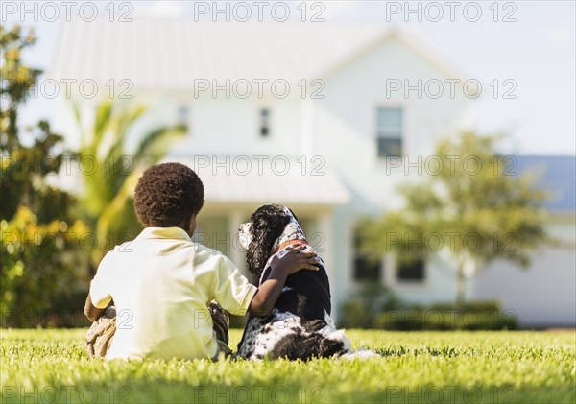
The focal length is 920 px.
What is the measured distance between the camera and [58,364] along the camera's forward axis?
241 inches

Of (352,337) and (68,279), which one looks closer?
(352,337)

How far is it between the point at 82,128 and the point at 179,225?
51.0 feet

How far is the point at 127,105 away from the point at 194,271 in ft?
60.7

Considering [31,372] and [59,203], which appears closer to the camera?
[31,372]

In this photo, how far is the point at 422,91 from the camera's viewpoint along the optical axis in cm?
2672

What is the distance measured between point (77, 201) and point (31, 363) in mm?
12420

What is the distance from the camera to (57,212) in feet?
55.9

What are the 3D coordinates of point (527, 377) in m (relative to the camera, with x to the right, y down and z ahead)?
(1.45, 1.06, 5.56)

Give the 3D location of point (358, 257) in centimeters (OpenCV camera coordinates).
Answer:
(202, 159, 2628)

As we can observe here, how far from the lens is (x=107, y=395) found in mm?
4891

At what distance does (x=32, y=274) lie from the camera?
14719 mm

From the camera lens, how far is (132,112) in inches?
899

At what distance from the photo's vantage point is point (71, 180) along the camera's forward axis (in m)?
24.7

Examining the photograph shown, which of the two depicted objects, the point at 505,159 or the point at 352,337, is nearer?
the point at 352,337

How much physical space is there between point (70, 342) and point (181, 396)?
14.9 ft

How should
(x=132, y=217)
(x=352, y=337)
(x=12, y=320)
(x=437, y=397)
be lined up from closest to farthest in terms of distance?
(x=437, y=397) < (x=352, y=337) < (x=12, y=320) < (x=132, y=217)

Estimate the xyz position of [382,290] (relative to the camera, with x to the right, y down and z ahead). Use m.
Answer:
(2.61, 2.44, 25.38)

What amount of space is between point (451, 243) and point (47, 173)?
1186 cm

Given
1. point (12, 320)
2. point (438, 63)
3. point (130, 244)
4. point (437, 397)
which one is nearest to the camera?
point (437, 397)

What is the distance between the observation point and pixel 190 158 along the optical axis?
87.1ft

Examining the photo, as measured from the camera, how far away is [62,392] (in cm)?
505

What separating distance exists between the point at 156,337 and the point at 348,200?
19032mm
